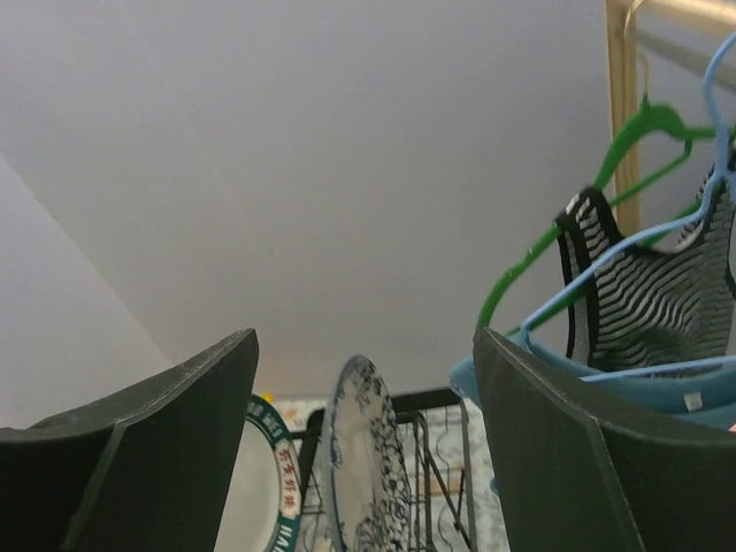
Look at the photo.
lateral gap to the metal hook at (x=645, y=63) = right: 0.265m
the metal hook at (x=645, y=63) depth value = 0.427m
